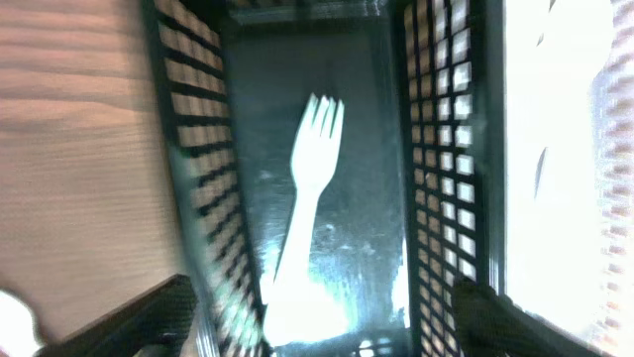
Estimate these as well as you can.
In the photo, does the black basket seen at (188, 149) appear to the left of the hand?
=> yes
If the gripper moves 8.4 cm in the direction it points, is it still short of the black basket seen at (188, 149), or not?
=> no
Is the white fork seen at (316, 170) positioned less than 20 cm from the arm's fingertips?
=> yes
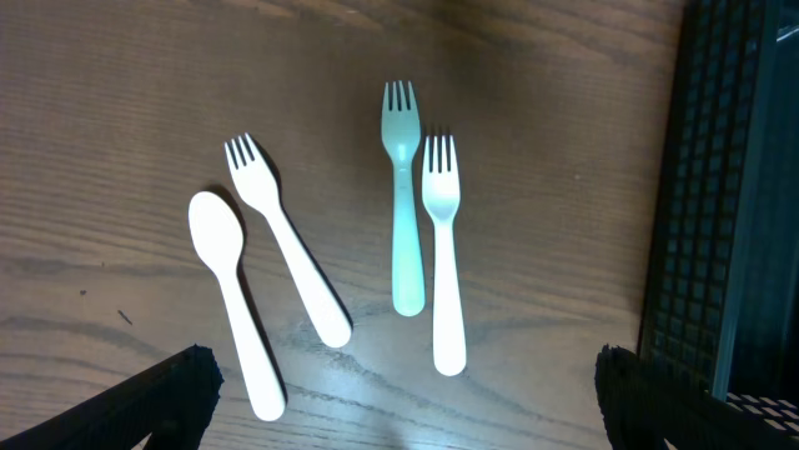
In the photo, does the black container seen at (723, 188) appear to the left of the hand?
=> no
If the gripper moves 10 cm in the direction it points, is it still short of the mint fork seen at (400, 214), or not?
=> yes
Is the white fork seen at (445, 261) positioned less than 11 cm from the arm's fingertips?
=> no
